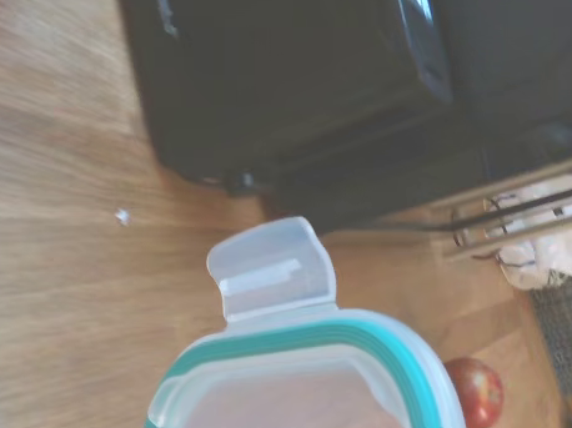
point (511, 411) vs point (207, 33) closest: point (207, 33)
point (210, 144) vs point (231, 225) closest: point (210, 144)
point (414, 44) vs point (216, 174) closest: point (414, 44)
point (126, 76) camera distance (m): 0.428
